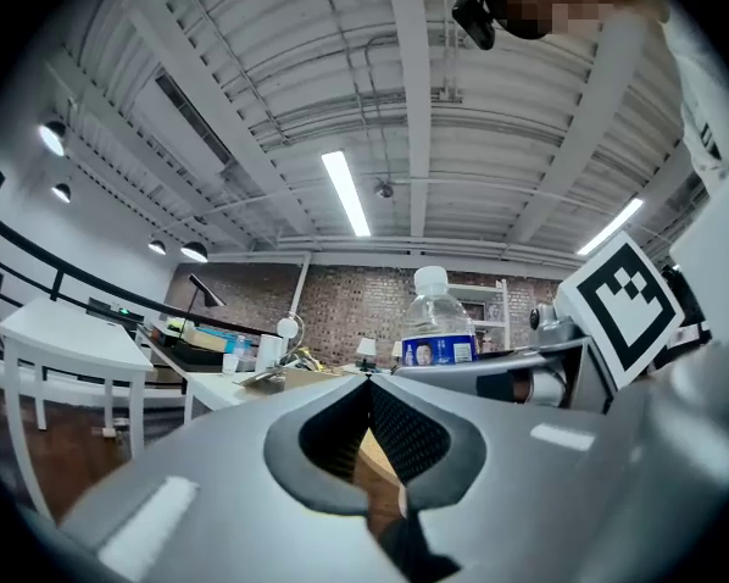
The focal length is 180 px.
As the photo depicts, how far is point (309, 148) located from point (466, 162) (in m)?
1.774

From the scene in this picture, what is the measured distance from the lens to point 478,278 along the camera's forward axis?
2671mm

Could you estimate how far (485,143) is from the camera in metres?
1.316

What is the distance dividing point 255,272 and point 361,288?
243.0 cm

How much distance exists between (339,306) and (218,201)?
3.022 metres

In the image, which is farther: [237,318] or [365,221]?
[237,318]

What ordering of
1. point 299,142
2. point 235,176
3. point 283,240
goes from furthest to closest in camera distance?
point 283,240 > point 235,176 > point 299,142

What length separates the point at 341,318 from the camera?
293.2 cm

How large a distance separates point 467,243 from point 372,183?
153.0 centimetres

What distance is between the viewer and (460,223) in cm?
256.0

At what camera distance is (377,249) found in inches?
119.50

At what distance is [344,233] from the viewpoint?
329.7 cm

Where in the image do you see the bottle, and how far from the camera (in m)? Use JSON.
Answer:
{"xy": [439, 334], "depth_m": 0.132}

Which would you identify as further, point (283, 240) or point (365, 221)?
point (283, 240)

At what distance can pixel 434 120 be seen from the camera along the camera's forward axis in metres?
1.250

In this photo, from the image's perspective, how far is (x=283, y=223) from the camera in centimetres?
319.5

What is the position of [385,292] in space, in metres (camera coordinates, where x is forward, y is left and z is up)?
(2.928, -0.342, -0.011)

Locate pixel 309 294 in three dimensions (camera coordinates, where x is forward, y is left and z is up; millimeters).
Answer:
(3193, 987, -57)
